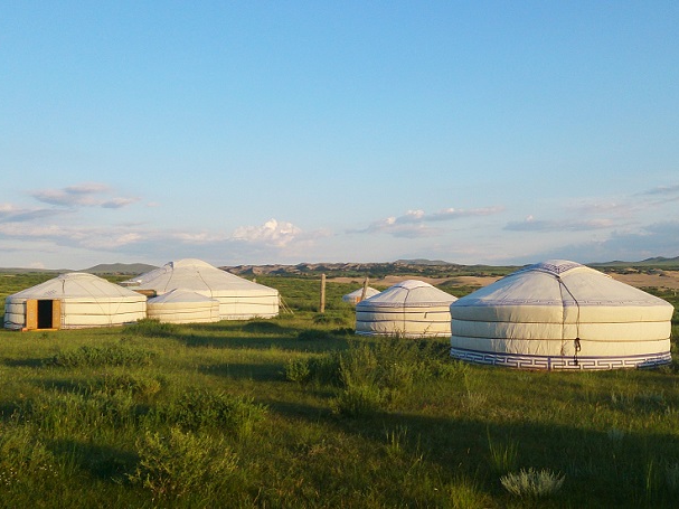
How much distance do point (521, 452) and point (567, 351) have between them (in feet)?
19.8

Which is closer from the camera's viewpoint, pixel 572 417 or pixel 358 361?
pixel 572 417

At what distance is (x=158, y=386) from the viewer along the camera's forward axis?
8103 millimetres

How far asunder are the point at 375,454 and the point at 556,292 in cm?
700

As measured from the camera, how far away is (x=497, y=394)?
8.18m

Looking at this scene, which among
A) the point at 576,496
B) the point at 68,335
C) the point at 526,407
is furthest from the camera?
the point at 68,335

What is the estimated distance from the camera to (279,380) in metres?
9.32

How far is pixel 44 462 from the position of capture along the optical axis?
4.79 metres

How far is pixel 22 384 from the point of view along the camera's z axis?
8866 mm

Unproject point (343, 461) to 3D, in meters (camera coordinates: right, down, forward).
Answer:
(0.04, 1.59, 5.25)

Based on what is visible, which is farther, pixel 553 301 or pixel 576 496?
pixel 553 301

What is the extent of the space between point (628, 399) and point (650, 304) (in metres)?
4.39

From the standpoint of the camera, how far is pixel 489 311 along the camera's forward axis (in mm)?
11414

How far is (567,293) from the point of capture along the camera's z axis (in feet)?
37.4

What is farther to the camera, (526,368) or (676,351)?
(676,351)

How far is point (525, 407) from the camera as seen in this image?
286 inches

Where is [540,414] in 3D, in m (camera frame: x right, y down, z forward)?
(2.04, 1.63, 6.81)

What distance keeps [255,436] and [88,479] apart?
161 cm

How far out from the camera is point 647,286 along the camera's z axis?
55033 mm

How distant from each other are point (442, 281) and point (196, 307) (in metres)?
52.9

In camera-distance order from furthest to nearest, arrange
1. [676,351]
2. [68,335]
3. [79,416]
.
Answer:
[68,335]
[676,351]
[79,416]

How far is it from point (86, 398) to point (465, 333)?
22.7 feet

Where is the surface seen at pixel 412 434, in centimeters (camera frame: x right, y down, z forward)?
(65, 160, 601)
